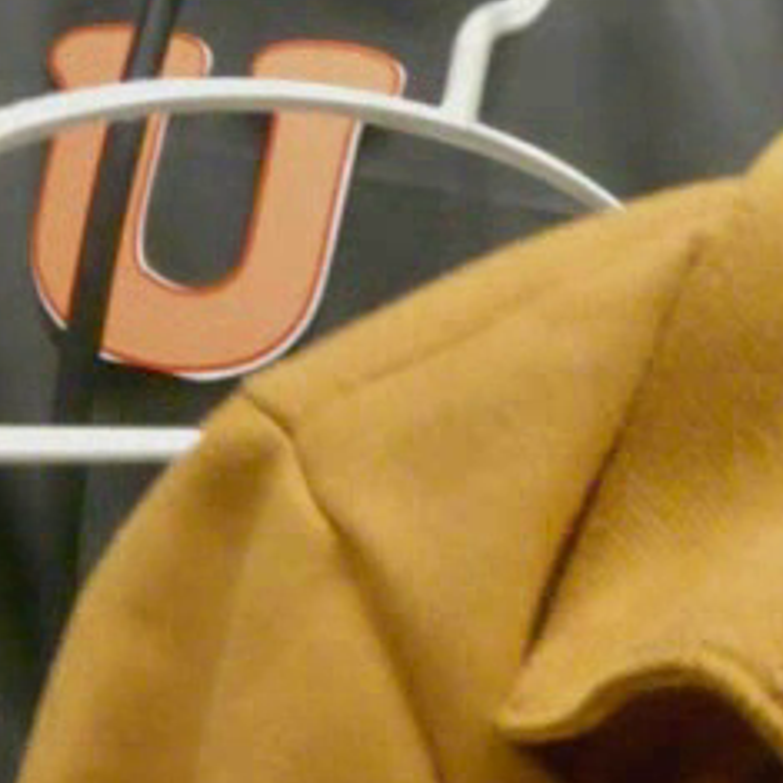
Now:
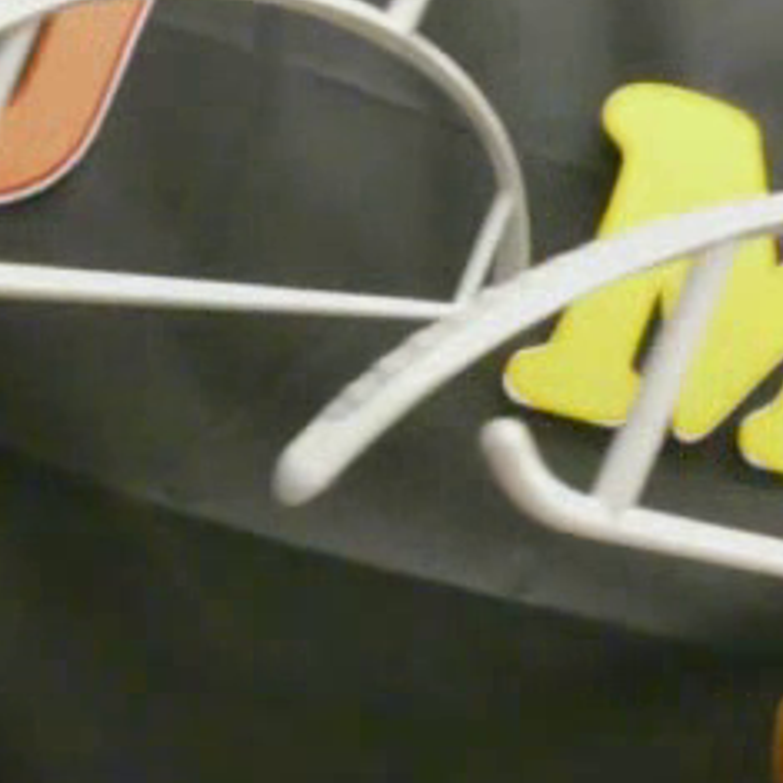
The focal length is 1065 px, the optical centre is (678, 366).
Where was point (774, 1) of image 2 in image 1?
out of view
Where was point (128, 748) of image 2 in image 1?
out of view
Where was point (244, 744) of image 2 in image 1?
out of view
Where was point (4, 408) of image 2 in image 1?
hidden
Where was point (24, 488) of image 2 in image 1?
hidden
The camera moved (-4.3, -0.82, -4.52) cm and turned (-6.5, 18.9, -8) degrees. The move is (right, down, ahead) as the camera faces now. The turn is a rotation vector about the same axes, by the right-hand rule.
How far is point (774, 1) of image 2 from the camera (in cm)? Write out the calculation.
Match in image 1: out of view, so can't triangulate
Estimated depth ≈ 71.8 cm
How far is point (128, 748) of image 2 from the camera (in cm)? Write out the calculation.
Match in image 1: out of view, so can't triangulate
Estimated depth ≈ 65.2 cm
